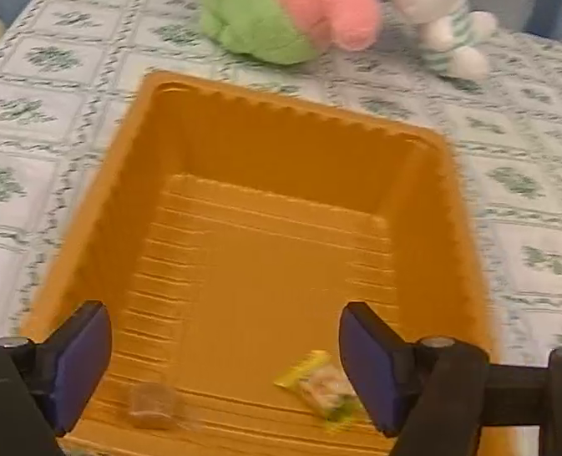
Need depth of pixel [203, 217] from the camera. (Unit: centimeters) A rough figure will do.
About 40 centimeters

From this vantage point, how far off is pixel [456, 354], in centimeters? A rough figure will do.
About 10 centimeters

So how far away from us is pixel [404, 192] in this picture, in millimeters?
About 424 millimeters

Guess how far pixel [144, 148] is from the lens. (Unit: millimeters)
About 366 millimeters

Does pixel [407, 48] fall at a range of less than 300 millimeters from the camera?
No

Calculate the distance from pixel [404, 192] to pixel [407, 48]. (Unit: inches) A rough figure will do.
About 12 inches

